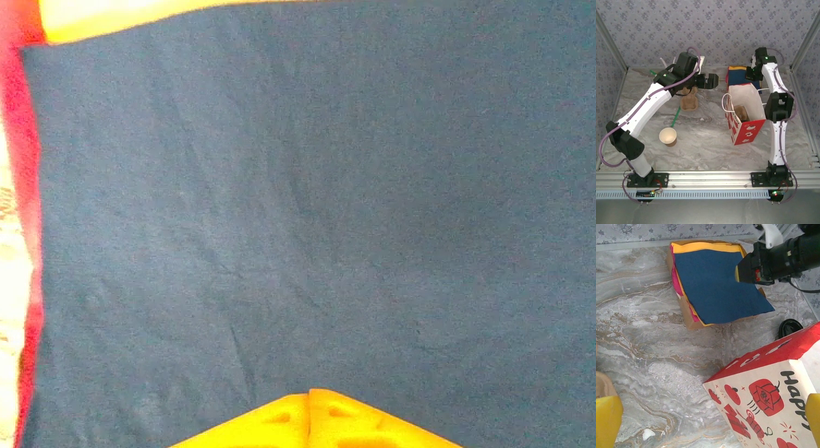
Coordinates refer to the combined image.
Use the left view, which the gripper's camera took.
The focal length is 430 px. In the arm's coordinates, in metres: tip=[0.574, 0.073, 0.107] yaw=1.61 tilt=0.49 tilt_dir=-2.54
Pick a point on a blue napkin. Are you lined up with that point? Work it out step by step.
Blue napkin: pixel (336, 207)
Where the gripper would land: (340, 368)
Error right in the image ≈ 0.000 m
Error up in the image ≈ 0.047 m
Image right, in the arm's axes = (cos(yaw), sin(yaw)) = (cos(1.61), sin(1.61)) = (-0.039, 0.999)
Image up, in the arm's axes = (-sin(yaw), cos(yaw)) = (-0.999, -0.039)
Move = error right × image right + error up × image up = 0.000 × (-0.039, 0.999) + 0.047 × (-0.999, -0.039) = (-0.047, -0.002) m
New position = tip + move = (0.574, 0.073) + (-0.047, -0.002) = (0.527, 0.071) m
Distance to move = √((-0.047)² + (-0.002)²) = 0.047 m
Lined up (within 0.02 m)? 0.047 ≥ 0.02, so no
